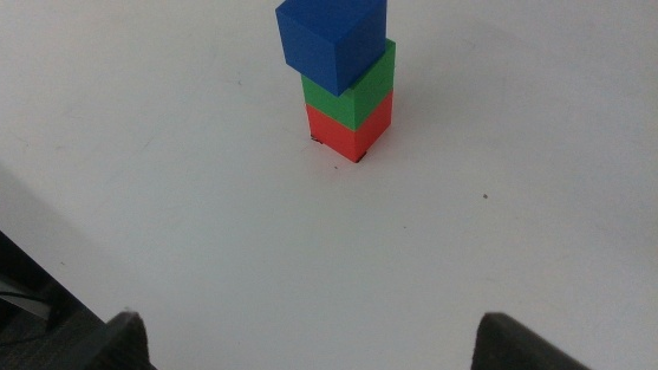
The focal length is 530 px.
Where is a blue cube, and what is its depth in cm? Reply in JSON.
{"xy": [331, 28], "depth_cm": 32.9}
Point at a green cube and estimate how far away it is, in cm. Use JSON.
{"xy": [349, 106], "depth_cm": 39.0}
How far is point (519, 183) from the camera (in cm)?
42.7
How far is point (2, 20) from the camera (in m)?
0.603
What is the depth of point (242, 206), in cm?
45.8
